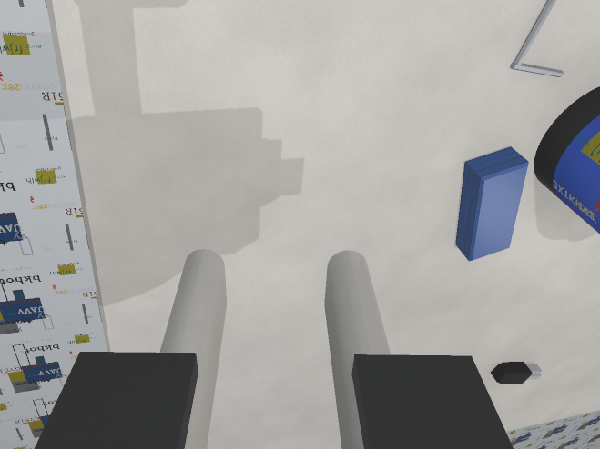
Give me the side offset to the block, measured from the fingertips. 10.4 cm to the right
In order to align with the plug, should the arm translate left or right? right
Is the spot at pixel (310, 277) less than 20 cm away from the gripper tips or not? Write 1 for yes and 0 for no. 1
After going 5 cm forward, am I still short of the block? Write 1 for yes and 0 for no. 1
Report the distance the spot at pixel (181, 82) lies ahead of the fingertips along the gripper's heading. roughly 8.4 cm
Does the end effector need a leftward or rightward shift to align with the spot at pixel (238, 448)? left
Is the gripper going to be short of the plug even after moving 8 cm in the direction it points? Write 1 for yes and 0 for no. 1
